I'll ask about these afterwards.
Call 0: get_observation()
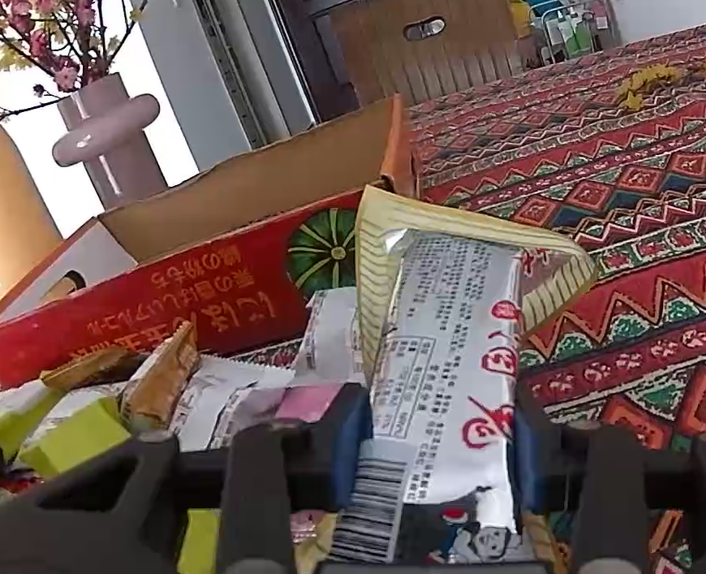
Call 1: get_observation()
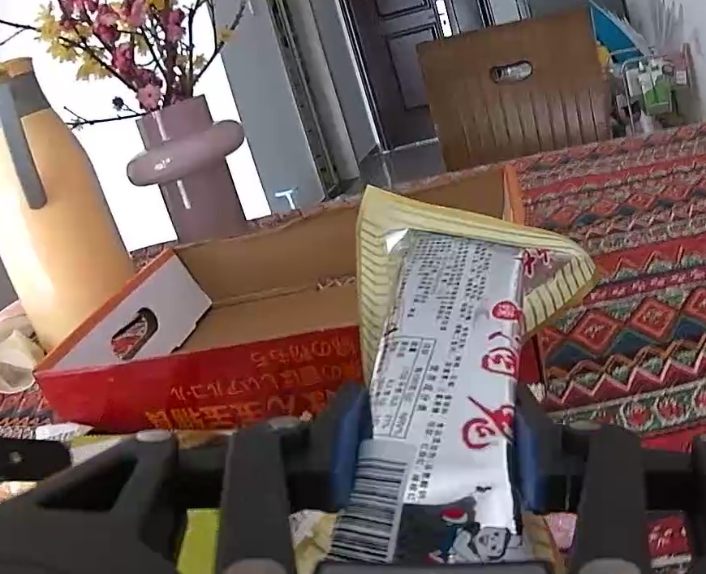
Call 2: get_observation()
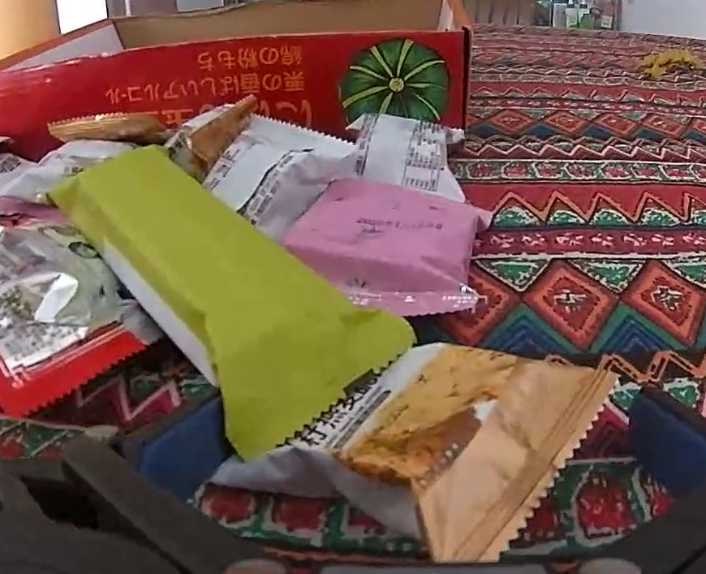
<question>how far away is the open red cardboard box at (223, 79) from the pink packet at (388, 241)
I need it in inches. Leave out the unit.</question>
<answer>6.6</answer>
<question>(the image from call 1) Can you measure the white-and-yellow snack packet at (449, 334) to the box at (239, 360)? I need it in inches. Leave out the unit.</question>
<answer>8.2</answer>
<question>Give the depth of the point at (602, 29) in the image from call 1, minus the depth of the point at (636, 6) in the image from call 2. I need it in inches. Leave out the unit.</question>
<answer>18.9</answer>
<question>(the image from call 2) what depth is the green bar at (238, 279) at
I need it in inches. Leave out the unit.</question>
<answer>6.4</answer>
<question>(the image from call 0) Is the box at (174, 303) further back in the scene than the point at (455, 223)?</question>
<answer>yep</answer>
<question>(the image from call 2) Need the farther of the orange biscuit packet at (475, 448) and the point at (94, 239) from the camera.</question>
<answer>point at (94, 239)</answer>
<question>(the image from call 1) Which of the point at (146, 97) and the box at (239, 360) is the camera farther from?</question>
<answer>point at (146, 97)</answer>
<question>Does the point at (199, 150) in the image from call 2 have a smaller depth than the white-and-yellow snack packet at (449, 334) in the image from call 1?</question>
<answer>nope</answer>
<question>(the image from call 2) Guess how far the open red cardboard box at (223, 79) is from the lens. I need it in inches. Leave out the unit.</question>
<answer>12.2</answer>
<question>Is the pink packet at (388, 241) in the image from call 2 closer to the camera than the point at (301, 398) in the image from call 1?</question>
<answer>yep</answer>
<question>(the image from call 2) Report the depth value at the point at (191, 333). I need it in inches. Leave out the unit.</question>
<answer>6.2</answer>
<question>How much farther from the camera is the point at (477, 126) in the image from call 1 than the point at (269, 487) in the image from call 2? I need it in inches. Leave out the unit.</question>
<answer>43.8</answer>
